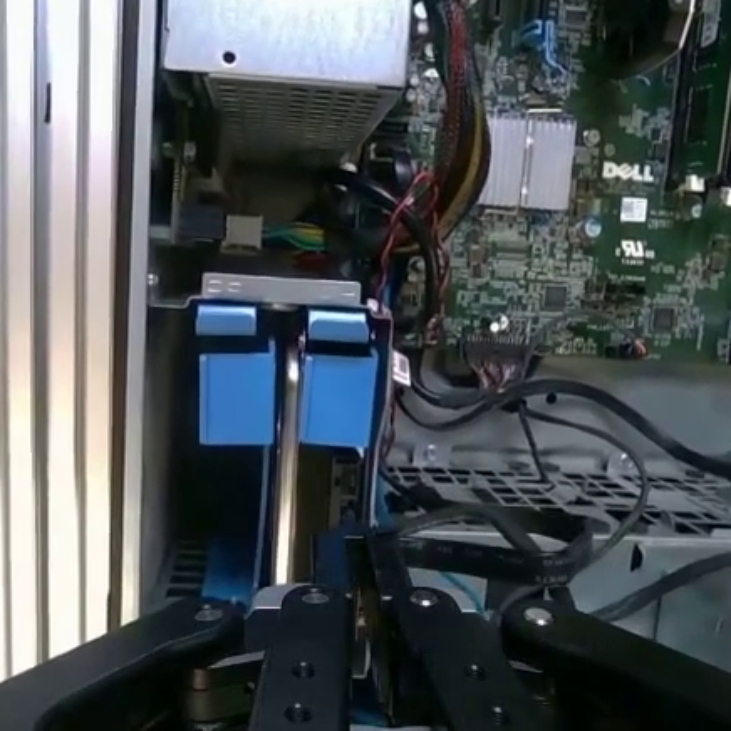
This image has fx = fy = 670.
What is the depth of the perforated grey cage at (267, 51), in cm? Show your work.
Physical size ≈ 6.3 cm
Endpoints: (163, 51), (408, 51)
Apparent size = 408 - 163 = 245 px
Depth = focal length · physical size / apparent size = 670 · 6.3 / 245 = 17.2 cm
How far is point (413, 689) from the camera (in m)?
0.09
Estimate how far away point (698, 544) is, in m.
0.26
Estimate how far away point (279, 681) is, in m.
0.08
